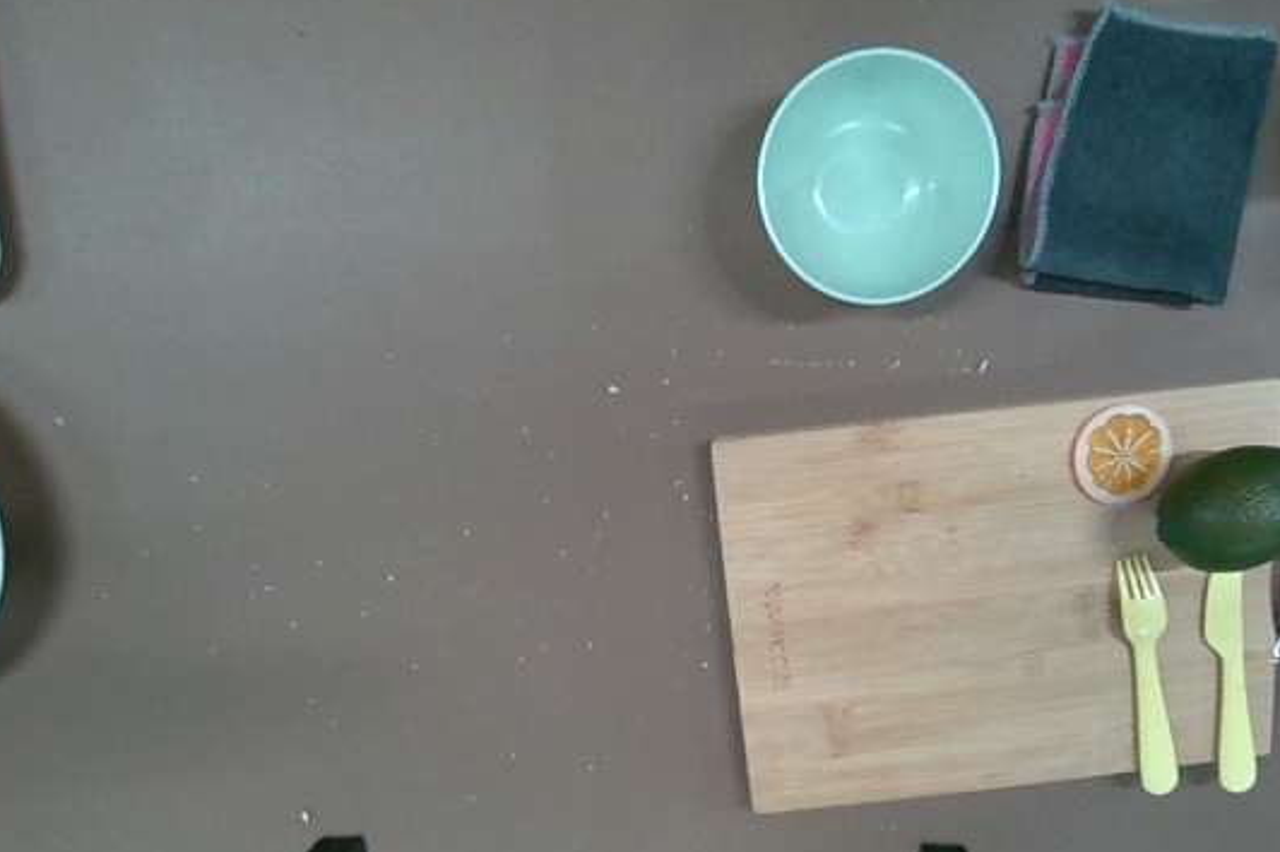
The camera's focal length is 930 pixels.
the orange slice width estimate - 0.057 m.
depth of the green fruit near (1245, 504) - 0.481 m.
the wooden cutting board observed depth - 0.545 m.
